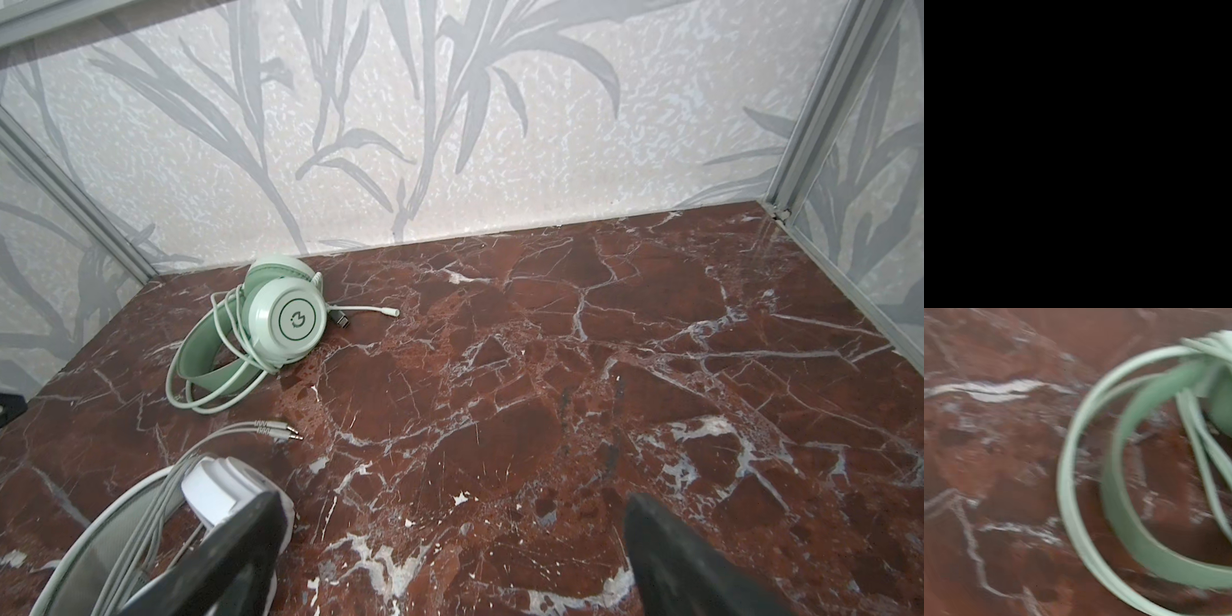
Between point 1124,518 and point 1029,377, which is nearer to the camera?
point 1124,518

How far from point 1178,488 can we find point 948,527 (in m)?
0.170

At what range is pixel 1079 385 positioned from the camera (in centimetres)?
32.9

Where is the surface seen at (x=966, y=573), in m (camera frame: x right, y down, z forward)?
(-0.072, 0.067, 0.232)

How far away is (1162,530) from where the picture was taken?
28.4cm

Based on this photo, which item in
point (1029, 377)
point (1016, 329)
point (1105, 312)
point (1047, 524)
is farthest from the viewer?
point (1105, 312)

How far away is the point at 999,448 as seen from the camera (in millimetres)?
282

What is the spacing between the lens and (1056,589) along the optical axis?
0.798 feet

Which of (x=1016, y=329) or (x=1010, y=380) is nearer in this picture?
(x=1010, y=380)

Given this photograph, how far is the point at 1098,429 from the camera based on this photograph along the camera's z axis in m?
0.312

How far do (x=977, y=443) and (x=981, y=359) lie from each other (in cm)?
7.6

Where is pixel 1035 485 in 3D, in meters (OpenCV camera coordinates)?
(-0.032, 0.016, 0.275)

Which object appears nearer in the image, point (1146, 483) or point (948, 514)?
point (948, 514)

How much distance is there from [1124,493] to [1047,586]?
7.3 cm

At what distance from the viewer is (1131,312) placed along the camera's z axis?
1.258 ft

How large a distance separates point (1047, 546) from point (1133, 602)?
2.56 inches

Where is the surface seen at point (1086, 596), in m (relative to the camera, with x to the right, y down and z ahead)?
(0.005, 0.082, 0.247)

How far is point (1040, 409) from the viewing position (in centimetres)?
30.8

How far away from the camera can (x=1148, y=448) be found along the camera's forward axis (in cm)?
31.6

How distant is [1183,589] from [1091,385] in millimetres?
163

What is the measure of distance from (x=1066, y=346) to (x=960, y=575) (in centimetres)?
20.5

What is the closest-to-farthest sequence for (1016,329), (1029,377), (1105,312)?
(1029,377) → (1016,329) → (1105,312)

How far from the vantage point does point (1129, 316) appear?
381 mm
